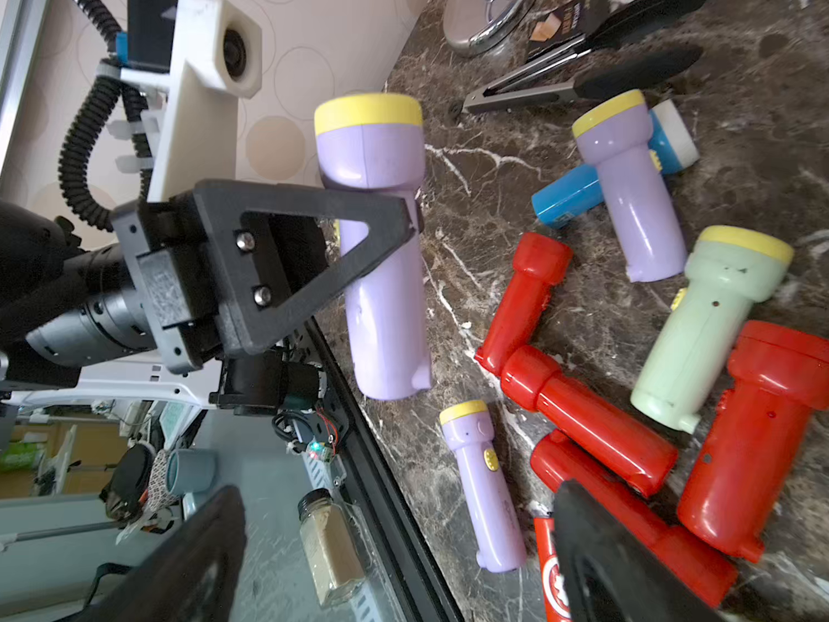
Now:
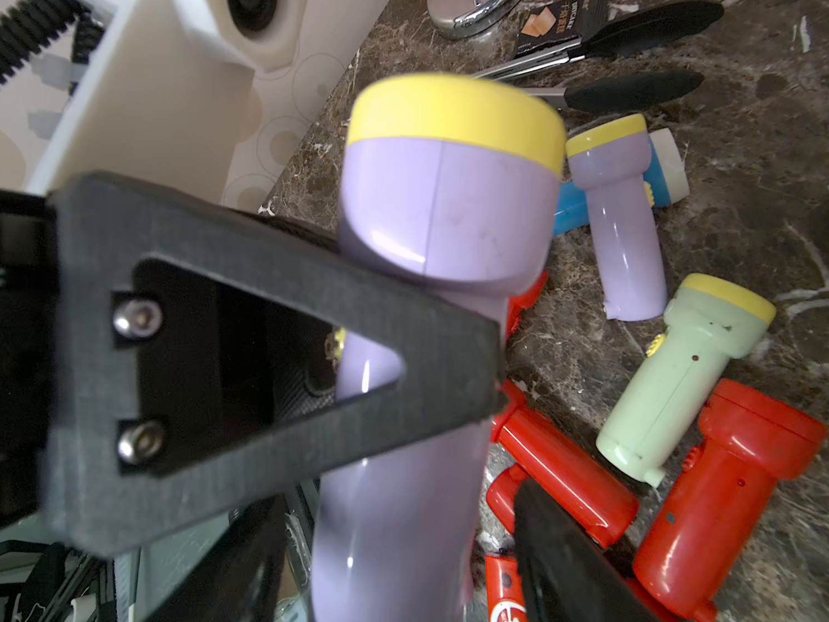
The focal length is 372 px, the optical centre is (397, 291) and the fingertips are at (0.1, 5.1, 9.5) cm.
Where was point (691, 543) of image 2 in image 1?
[728, 479]
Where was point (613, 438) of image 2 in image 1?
[645, 391]
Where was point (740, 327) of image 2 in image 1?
[756, 268]
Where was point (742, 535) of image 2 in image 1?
[781, 467]
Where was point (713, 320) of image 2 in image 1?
[728, 265]
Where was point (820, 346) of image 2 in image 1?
out of view
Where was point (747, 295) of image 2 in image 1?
[761, 237]
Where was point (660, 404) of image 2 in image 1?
[686, 352]
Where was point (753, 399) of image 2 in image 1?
[776, 333]
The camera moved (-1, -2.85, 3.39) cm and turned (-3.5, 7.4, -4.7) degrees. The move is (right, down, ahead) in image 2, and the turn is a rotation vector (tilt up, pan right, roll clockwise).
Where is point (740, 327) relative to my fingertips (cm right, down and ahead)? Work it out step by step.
Same point in image 1: (756, 268)
Lens distortion: small
Without the rotation = (756, 268) rotated by (3.5, -7.4, 4.7) degrees = (675, 273)
Parallax in x = 675 - 740 = -65 px
Pixels from centre = 675 - 397 = 278 px
Depth = (focal length · move right - pixels from centre · move ahead) / parallax = (372 · (-1) - 278 · 3.39) / (-65) = (-372 - 942.42) / (-65) = -1314.42 / (-65) = 20.2 cm
Right of the camera ≈ 18.7 cm
Down from the camera ≈ 1.8 cm
Offset = (right, down, depth) - fingertips = (18.7, 1.8, 20.2) - (0.1, 5.1, 9.5) = (18.6, -3.3, 10.7) cm
Between the fingers? no
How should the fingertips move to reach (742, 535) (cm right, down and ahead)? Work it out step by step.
Same point in image 1: (781, 467)
Lens distortion: small
Without the rotation = (781, 467) rotated by (3.5, -7.4, 4.7) degrees = (673, 448)
Parallax in y = 448 - 535 = -87 px
Pixels from centre = 448 - 291 = 157 px
Depth = (focal length · move down - pixels from centre · move ahead) / parallax = (372 · (-2.85) - 157 · 3.39) / (-87) = (-1060.2 - 532.23) / (-87) = -1592.43 / (-87) = 18.3 cm
Right of the camera ≈ 17.0 cm
Down from the camera ≈ 11.2 cm
Offset = (right, down, depth) - fingertips = (17.0, 11.2, 18.3) - (0.1, 5.1, 9.5) = (16.9, 6.1, 8.8) cm
Between the fingers? no
